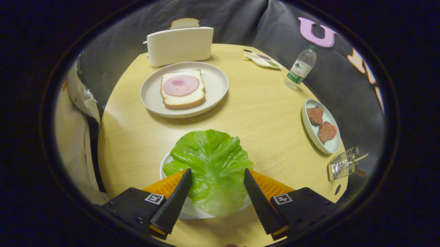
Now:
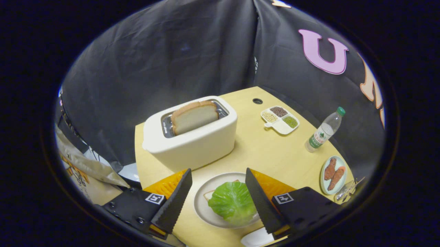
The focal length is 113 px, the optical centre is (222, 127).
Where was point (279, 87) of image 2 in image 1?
[273, 51]
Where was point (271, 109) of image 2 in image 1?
[257, 57]
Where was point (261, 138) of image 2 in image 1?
[237, 66]
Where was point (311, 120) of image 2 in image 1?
hidden
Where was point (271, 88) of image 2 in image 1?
[266, 52]
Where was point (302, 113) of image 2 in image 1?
hidden
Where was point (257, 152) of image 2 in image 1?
[227, 70]
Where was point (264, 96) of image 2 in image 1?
[257, 53]
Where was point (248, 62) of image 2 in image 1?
[251, 31]
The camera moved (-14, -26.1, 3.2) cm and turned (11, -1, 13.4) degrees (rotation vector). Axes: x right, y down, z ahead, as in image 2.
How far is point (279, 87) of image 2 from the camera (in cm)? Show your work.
Match in image 1: (273, 51)
Lens distortion: too large to triangulate
Depth by eye ≈ 62.5 cm
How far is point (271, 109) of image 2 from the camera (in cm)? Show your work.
Match in image 1: (257, 57)
Lens distortion: too large to triangulate
Depth by eye ≈ 50.6 cm
